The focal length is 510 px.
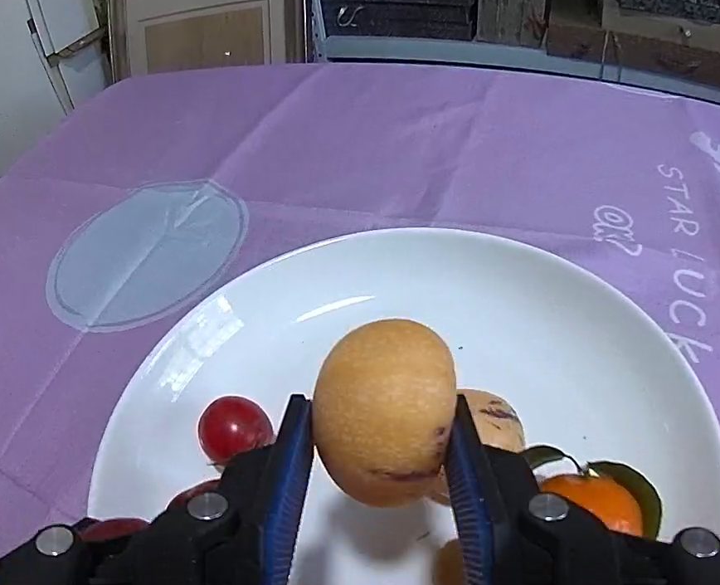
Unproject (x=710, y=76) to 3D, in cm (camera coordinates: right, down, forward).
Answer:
(78.8, -48.6, 87.3)

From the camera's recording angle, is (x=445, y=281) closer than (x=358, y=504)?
No

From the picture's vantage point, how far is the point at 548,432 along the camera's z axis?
8.18 inches

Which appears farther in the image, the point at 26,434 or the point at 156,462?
the point at 26,434

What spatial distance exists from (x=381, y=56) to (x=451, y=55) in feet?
0.58

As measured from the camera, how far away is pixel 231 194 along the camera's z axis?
0.38 metres

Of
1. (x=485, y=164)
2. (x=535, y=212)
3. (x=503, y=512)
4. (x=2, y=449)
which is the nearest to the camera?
(x=503, y=512)

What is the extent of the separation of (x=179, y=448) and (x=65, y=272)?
8.15 inches

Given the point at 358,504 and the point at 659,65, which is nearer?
the point at 358,504

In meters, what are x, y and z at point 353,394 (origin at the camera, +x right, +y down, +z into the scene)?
(-0.001, 0.022, 0.107)

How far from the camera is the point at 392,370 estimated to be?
0.11 metres

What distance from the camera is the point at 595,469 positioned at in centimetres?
15.5

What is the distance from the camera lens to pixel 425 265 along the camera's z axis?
256 mm

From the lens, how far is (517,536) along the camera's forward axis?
0.07 metres

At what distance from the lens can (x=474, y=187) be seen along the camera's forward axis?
1.131ft

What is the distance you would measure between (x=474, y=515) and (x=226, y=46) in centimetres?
131.6

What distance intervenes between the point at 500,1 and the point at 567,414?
1110mm

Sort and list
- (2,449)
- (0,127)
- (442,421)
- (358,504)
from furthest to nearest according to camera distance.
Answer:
(0,127) > (2,449) > (358,504) > (442,421)

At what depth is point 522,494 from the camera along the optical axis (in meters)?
0.08

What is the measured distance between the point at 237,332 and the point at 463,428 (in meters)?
0.17

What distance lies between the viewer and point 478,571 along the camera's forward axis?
71 mm

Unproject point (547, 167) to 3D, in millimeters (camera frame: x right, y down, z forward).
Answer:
(139, -93, 353)

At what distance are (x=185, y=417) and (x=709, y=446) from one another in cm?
23.0
